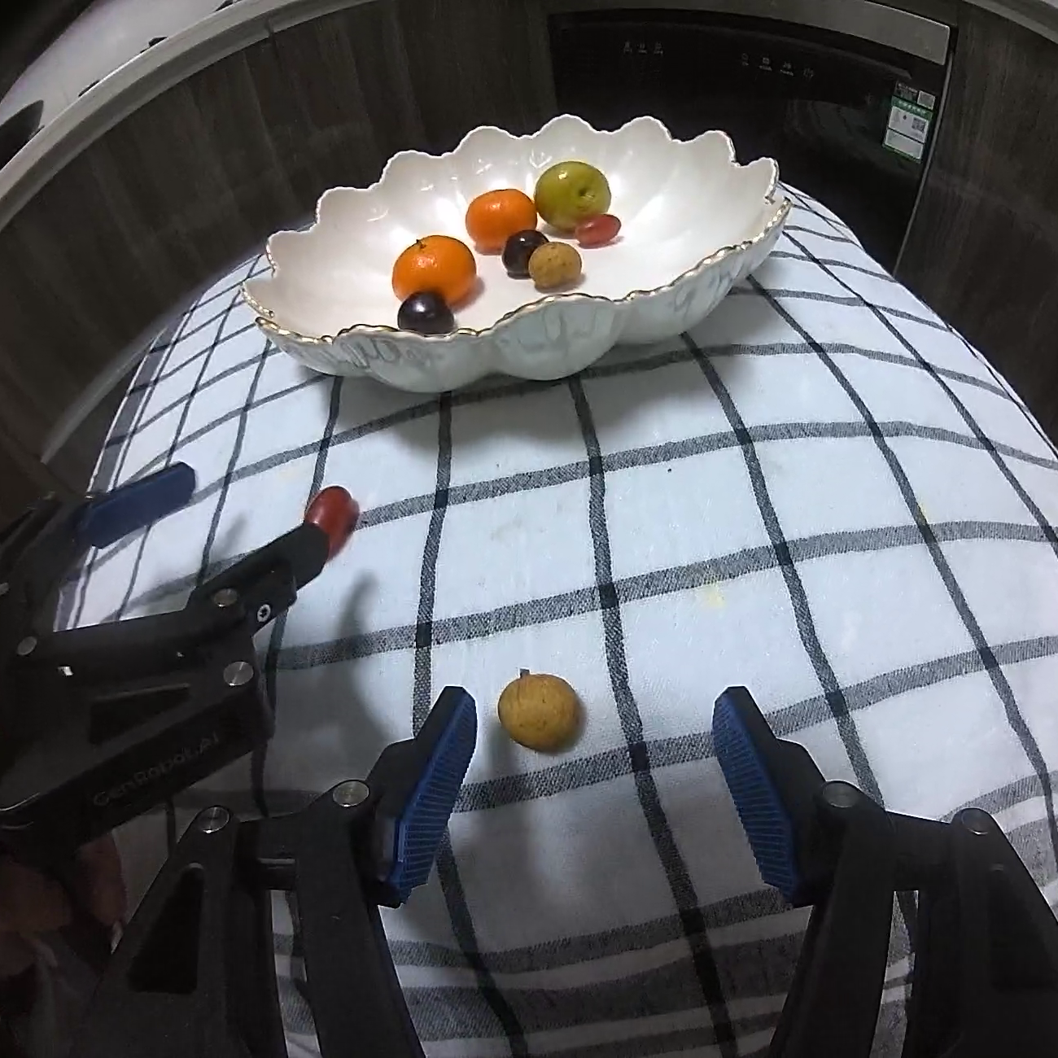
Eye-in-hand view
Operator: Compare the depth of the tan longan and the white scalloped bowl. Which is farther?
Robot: the white scalloped bowl
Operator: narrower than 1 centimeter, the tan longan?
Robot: No
